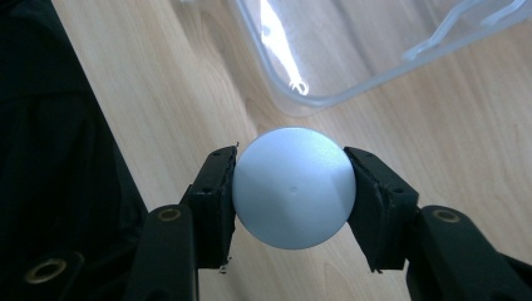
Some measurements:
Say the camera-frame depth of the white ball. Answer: 82 millimeters.
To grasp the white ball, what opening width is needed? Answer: 38 millimeters.
